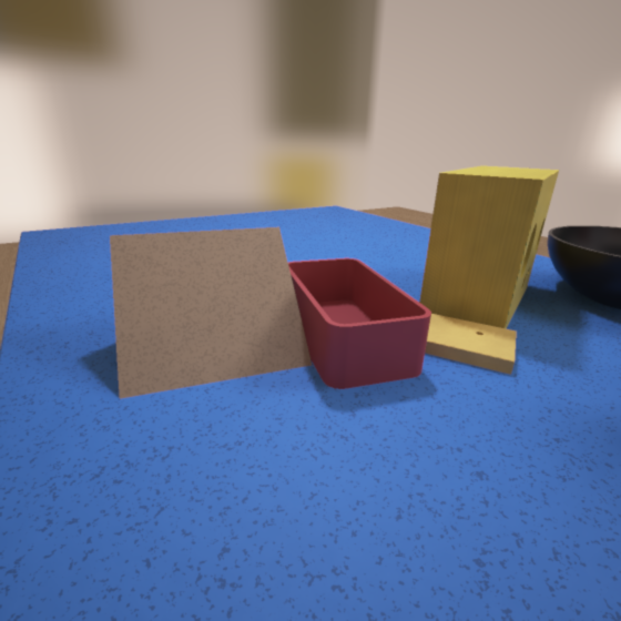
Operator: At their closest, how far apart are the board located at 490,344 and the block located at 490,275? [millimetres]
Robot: 7
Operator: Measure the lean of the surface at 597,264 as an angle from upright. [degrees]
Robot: 13
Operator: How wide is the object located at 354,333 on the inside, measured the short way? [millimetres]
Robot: 67
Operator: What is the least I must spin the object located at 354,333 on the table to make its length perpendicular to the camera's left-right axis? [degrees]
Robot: 17
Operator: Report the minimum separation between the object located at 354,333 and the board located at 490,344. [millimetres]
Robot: 5
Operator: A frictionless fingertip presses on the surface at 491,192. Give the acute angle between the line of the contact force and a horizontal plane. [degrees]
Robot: 0
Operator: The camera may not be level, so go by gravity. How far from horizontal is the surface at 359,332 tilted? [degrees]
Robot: 89
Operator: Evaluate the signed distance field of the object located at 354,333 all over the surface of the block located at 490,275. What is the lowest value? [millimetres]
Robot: 48
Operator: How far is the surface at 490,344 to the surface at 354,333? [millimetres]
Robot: 123
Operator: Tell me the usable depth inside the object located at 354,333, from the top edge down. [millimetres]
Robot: 43
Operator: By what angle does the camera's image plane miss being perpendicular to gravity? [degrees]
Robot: 66
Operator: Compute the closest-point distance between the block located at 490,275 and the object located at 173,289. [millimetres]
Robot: 128
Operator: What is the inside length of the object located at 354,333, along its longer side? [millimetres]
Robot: 133
